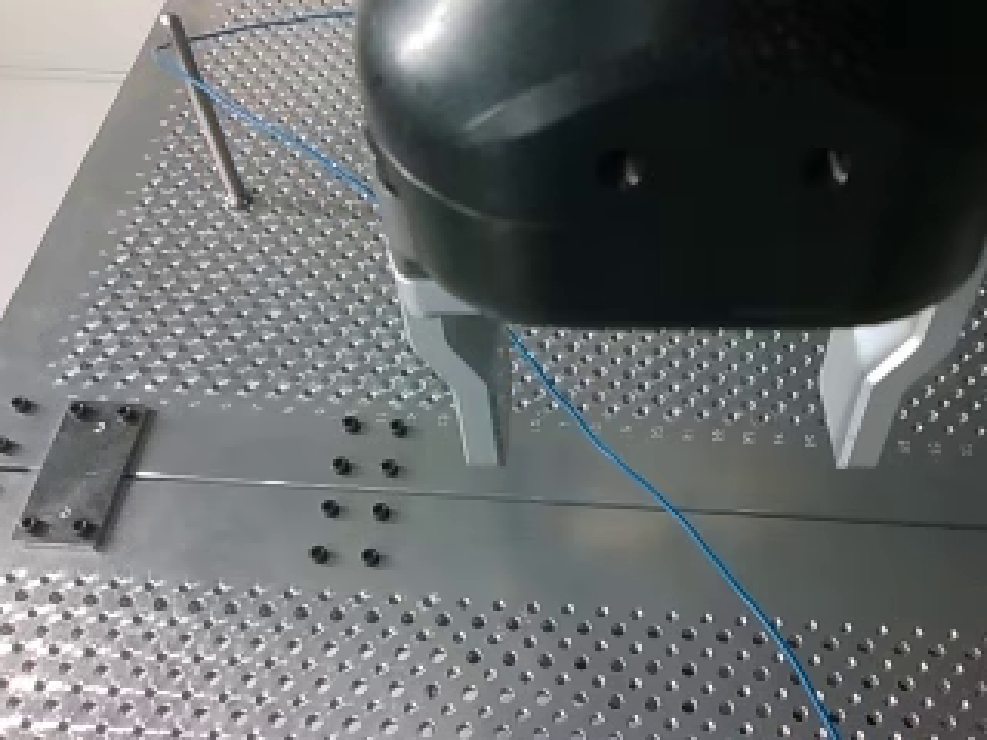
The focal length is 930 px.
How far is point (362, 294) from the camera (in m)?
0.664
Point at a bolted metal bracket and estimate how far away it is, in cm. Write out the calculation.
Pixel: (66, 513)
Opposite edges: (54, 544), (113, 405)
Apparent size = sqrt((113 - 54)**2 + (544 - 405)**2) = 151 px
Real size ~ 9.6 cm
Depth = focal length * real size / apparent size = 930 * 9.6 / 151 = 59.1 cm
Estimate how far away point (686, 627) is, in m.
0.535
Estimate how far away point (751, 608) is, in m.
0.540
